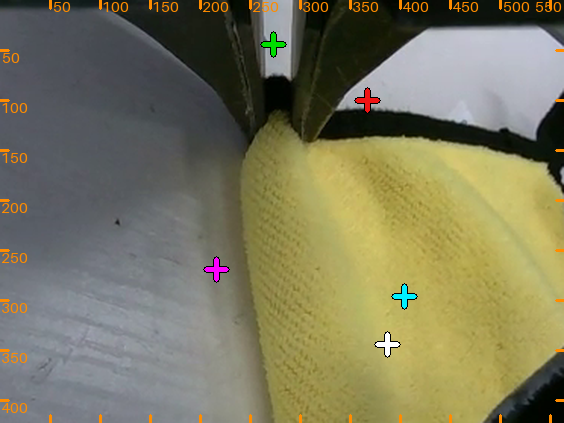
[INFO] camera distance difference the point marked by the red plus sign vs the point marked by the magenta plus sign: 58 mm.
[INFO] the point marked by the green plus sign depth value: 171 mm.
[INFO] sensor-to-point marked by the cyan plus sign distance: 144 mm.
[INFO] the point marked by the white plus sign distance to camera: 133 mm.
